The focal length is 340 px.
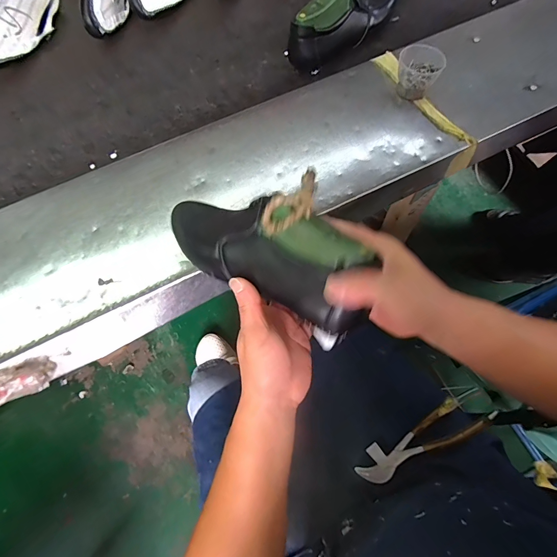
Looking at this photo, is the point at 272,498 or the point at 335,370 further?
the point at 335,370

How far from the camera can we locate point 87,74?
64.5 centimetres

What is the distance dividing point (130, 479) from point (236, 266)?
919 millimetres

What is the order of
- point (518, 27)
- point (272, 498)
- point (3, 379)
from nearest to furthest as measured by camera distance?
point (272, 498) < point (3, 379) < point (518, 27)

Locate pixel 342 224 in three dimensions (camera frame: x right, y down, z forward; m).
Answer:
(0.060, -0.051, 0.321)

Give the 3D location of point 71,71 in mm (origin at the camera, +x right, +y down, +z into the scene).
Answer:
(-393, -393, 650)

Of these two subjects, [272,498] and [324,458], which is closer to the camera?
[272,498]

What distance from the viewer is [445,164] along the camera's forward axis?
48.9cm

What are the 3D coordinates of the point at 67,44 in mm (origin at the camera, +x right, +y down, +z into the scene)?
(-424, -471, 688)

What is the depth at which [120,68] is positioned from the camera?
2.131 feet

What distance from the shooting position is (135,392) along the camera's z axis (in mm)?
1048

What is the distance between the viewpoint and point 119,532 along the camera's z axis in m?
0.909

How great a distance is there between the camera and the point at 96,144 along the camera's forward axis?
569 millimetres

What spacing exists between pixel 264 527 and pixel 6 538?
1.054 m

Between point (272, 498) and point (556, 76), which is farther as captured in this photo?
point (556, 76)

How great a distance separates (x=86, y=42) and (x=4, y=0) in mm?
140

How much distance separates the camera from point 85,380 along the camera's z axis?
1.072 m

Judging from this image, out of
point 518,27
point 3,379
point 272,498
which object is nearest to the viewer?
point 272,498

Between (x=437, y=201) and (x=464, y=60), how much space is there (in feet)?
2.591

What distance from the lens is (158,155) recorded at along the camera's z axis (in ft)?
1.623

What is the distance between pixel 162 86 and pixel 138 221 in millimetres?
311

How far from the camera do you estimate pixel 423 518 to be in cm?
35.3

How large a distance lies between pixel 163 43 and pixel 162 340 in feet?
2.661
